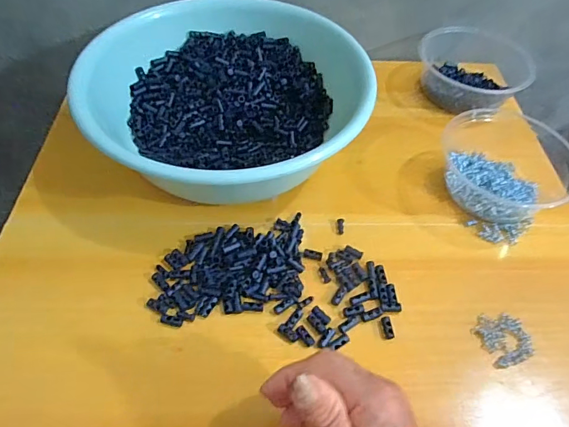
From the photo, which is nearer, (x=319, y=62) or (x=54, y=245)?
(x=54, y=245)

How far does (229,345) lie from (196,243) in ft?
0.350

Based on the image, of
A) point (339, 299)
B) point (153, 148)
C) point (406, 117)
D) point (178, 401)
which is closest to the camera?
point (178, 401)

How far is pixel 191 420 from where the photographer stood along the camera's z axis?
331 mm

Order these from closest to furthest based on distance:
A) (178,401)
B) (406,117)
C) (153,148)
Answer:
1. (178,401)
2. (153,148)
3. (406,117)

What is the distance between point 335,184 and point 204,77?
202 millimetres

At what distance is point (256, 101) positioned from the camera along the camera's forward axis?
0.501m

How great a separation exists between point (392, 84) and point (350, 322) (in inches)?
14.71

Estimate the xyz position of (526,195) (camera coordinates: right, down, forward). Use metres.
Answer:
(0.254, -0.019, 0.447)

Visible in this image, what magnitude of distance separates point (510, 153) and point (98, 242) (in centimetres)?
47.7

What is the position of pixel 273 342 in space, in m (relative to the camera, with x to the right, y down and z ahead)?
(-0.010, 0.109, 0.365)

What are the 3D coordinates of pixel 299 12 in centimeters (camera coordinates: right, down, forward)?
(1.8, -24.4, 51.5)

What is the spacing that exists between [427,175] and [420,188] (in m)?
0.023

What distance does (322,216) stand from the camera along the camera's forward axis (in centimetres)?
44.7

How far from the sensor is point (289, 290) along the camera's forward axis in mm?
391

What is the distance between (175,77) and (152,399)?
354 millimetres

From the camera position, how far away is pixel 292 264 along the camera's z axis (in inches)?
15.89

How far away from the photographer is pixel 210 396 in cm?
34.3

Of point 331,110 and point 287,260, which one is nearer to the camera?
point 287,260

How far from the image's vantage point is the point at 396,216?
1.483ft

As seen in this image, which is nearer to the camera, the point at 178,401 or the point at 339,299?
the point at 178,401

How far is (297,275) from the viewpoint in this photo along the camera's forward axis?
0.399 meters

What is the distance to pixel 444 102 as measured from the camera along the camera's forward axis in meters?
0.548
